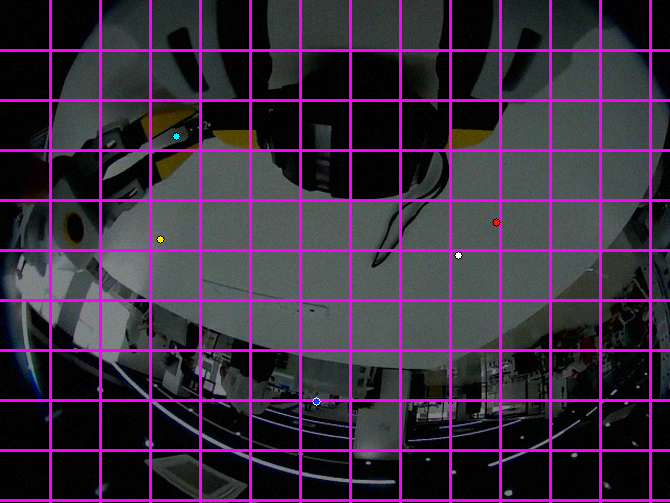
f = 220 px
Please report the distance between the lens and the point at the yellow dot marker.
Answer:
roughly 32.2 cm
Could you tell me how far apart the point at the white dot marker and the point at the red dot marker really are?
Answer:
roughly 6.3 cm
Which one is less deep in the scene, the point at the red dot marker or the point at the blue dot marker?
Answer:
the point at the red dot marker
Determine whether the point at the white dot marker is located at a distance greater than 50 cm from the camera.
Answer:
no
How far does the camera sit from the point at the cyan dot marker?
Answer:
roughly 15.3 cm
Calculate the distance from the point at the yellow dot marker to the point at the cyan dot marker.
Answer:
roughly 27.1 cm
